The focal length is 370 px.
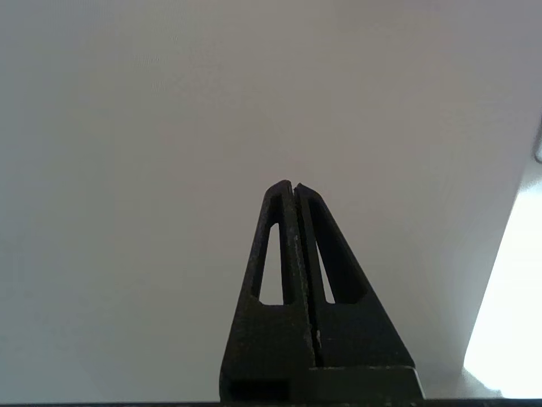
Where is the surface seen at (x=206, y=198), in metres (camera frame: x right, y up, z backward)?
(-0.064, 0.005, -0.353)

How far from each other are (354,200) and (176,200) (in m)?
0.189

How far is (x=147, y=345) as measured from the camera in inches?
18.92

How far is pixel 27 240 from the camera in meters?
0.336

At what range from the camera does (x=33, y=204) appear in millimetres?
314

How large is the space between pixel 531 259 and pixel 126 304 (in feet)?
3.502

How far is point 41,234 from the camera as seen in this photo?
335 mm

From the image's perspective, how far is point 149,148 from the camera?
1.009ft

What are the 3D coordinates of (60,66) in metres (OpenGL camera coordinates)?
(-0.149, 0.097, -0.252)

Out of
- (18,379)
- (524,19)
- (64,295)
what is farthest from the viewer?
(18,379)

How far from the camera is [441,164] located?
0.398 meters

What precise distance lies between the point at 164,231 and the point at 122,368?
0.267 m

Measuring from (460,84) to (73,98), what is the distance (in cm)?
33.2

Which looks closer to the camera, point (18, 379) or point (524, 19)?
point (524, 19)

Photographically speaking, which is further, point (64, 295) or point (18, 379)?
point (18, 379)

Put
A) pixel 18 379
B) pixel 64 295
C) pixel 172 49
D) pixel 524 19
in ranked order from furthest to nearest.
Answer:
pixel 18 379, pixel 64 295, pixel 524 19, pixel 172 49

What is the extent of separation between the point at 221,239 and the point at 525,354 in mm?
850

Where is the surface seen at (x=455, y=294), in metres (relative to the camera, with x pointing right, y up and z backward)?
(0.288, -0.142, -0.576)

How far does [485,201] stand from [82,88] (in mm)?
453

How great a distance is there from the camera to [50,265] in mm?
360

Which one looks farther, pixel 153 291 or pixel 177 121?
pixel 153 291

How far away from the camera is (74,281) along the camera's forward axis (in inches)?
15.05

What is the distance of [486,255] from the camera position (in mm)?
530
